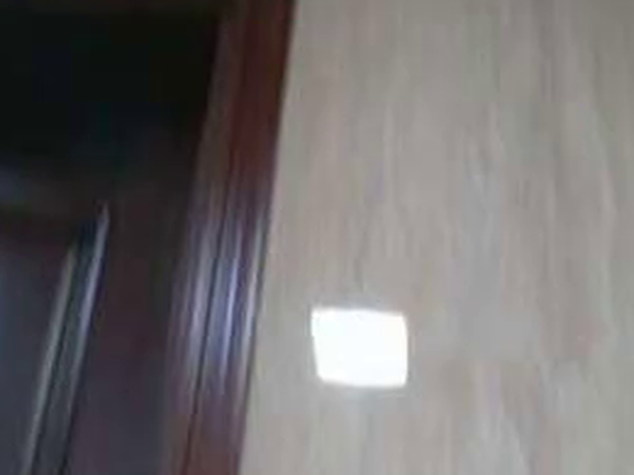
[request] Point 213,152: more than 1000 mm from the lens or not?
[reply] No.
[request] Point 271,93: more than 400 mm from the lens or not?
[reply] Yes.
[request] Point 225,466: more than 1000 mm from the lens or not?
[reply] No.
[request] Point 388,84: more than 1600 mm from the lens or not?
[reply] No.
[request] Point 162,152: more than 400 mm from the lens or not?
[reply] Yes.
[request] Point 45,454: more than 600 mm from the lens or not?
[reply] Yes.
